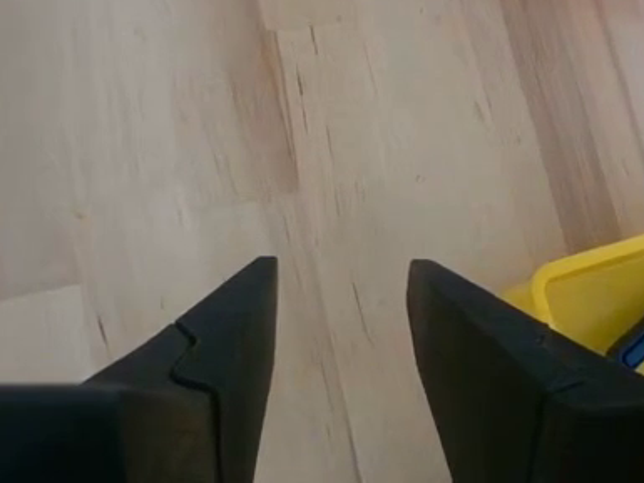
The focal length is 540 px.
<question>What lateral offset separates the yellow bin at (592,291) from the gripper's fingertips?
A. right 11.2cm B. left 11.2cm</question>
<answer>A</answer>
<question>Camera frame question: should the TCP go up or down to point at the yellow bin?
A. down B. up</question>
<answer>A</answer>
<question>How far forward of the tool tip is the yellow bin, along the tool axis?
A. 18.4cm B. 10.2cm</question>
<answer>B</answer>
